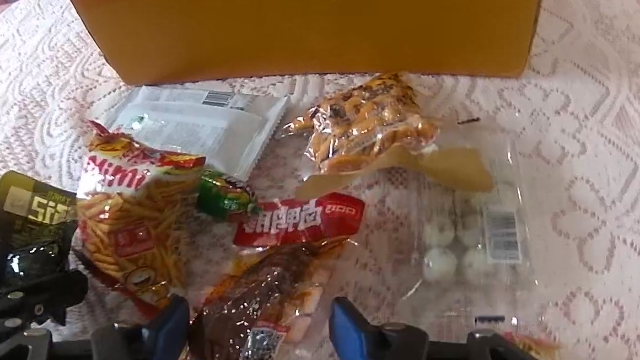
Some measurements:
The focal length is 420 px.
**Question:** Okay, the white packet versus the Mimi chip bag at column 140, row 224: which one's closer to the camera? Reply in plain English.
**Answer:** The Mimi chip bag is in front.

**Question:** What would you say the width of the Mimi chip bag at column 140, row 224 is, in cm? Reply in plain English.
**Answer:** Somewhere near 5.2 centimetres.

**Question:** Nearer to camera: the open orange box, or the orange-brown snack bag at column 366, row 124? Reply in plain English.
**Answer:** the orange-brown snack bag

